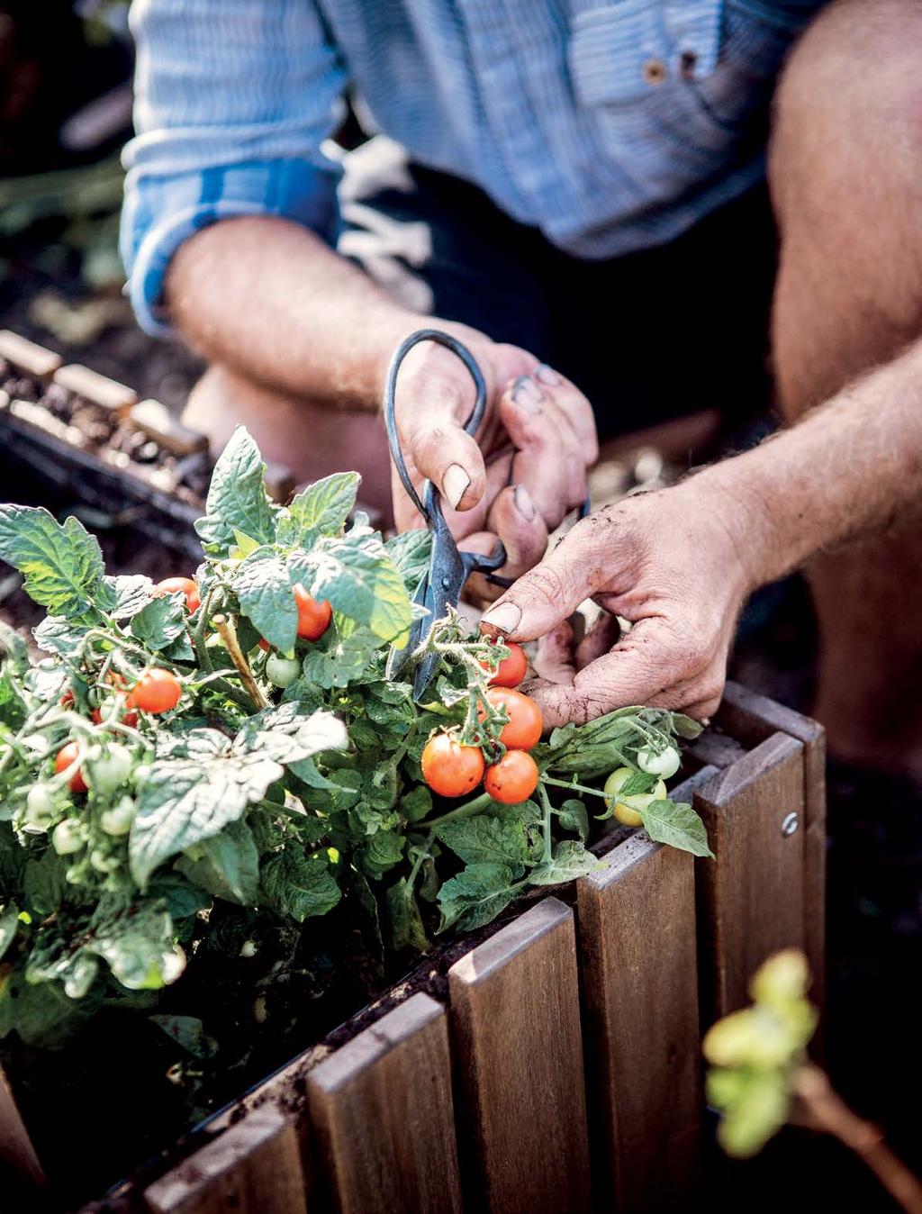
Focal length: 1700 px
Let me know the depth of the shirt cuff at pixel (212, 204). -> 105.3 centimetres
Please determine how far apart the shirt cuff at pixel (212, 204) and the black scissor handle at pixel (392, 404) are. -> 36.8 centimetres
Depth comparison between the black scissor handle at pixel (392, 404) and point (858, 86): which is farther? -> point (858, 86)
Quick one: depth of point (474, 766)? -> 64.7 centimetres
Could you estimate how far the garden scissors at pixel (429, 504) is from the camera? -> 73.0 centimetres
Estimate the camera's range to point (311, 264). -> 103.0 centimetres
